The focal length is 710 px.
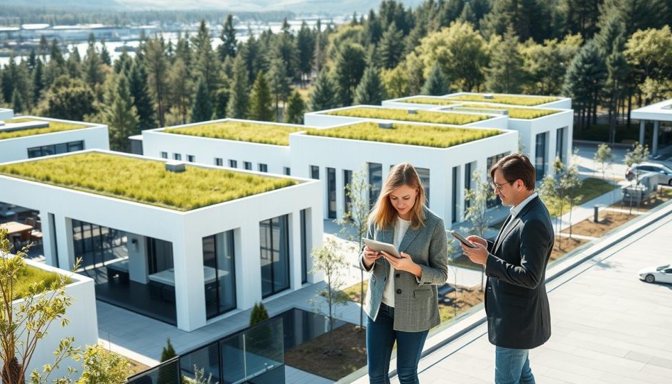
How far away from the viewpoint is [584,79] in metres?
48.5

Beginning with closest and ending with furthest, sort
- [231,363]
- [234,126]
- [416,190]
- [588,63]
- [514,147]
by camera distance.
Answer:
[416,190], [231,363], [514,147], [234,126], [588,63]

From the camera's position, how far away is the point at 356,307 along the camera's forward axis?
19.1 m

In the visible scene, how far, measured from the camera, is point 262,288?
19.9 metres

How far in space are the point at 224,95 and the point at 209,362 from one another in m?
55.3

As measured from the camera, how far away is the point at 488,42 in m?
68.6

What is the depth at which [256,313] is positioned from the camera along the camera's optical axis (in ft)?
53.4

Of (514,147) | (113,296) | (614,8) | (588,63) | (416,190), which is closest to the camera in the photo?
(416,190)

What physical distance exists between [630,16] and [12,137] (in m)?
46.2

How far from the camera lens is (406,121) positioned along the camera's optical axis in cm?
3286

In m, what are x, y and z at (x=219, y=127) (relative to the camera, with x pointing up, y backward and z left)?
(3.10, -34.44, 5.60)

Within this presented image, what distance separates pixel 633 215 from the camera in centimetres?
2776

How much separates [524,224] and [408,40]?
7464cm

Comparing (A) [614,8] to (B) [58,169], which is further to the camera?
(A) [614,8]

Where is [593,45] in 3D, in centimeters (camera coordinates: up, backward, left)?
(1001, -4889, -1765)

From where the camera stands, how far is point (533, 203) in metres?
5.15

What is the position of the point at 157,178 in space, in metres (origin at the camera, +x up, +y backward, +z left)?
(0.41, -21.32, 5.33)

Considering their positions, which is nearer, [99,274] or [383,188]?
[383,188]

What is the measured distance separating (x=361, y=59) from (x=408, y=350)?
211 feet

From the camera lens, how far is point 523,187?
17.0ft

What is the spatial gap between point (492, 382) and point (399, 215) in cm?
445

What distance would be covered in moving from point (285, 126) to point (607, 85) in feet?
85.9

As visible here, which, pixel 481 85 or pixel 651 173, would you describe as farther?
pixel 481 85
